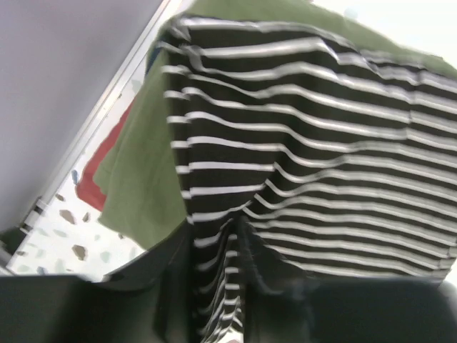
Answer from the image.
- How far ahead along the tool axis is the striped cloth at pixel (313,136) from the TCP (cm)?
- Roughly 4.7 cm.
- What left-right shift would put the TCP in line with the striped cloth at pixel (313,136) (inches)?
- Roughly 2.2 in to the right for the striped cloth at pixel (313,136).
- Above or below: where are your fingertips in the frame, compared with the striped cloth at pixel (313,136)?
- In the frame, the fingertips are below the striped cloth at pixel (313,136).
